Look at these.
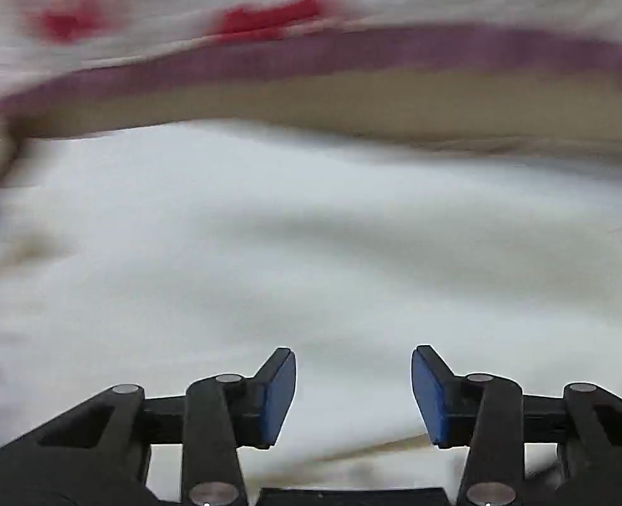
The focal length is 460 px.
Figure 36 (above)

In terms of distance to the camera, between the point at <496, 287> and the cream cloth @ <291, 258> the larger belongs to the cream cloth @ <291, 258>.
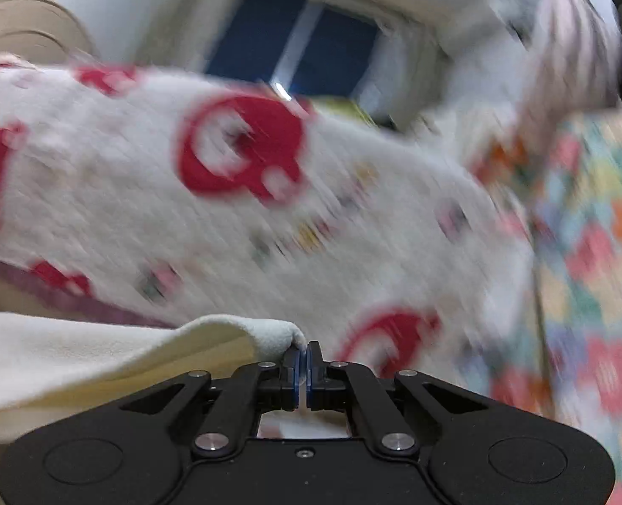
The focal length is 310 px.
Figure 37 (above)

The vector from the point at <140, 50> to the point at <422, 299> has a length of 2742 millimetres.
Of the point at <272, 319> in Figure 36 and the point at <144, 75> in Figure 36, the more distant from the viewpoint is the point at <144, 75> in Figure 36.
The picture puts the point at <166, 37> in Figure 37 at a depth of 1949 millimetres.
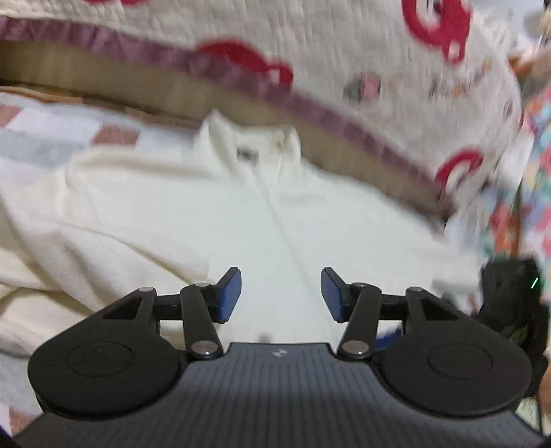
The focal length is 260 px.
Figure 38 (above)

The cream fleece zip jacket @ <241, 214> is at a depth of 311 millimetres.
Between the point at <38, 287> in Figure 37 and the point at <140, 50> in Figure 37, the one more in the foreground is the point at <38, 287> in Figure 37.
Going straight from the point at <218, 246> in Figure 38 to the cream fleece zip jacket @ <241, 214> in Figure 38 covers 66 millimetres.
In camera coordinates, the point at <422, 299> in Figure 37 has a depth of 528 millimetres.
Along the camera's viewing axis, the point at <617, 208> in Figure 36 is 359 millimetres out.
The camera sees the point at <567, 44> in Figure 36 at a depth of 303 millimetres.
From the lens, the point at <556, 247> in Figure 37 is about 557 millimetres away.
